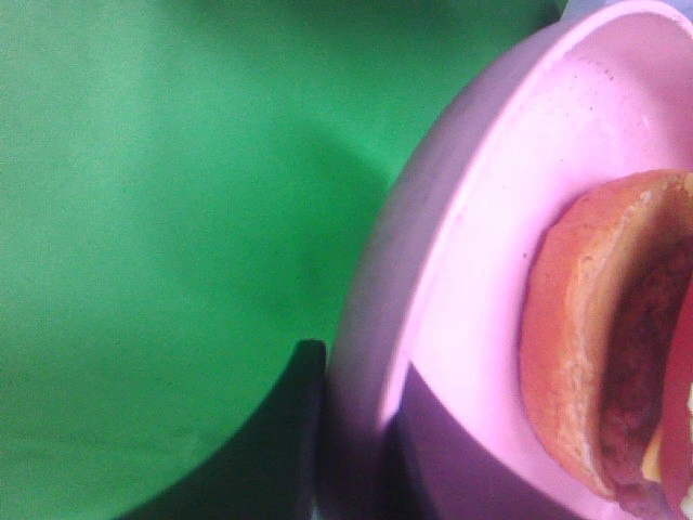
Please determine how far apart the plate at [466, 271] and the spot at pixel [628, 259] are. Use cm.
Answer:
4.5
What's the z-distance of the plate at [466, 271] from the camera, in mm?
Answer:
142
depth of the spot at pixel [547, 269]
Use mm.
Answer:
154
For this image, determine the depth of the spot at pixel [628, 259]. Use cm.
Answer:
14.6
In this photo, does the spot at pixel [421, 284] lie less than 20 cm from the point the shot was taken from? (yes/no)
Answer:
Yes.
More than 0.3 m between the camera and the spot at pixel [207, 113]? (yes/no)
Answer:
No.
